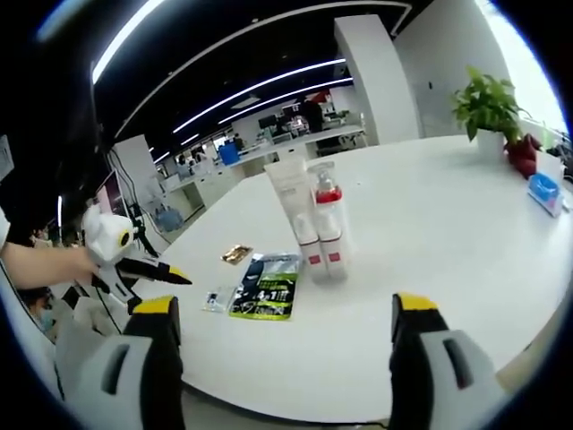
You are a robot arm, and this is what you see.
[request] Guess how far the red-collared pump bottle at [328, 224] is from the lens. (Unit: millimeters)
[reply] Its depth is about 235 mm.
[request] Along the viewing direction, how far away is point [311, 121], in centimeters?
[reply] It's about 352.0 cm away.
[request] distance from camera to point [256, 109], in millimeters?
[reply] Somewhere near 4907 mm.
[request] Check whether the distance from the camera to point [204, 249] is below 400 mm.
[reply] no
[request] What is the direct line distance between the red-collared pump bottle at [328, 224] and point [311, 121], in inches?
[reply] I'd say 151.2 in.
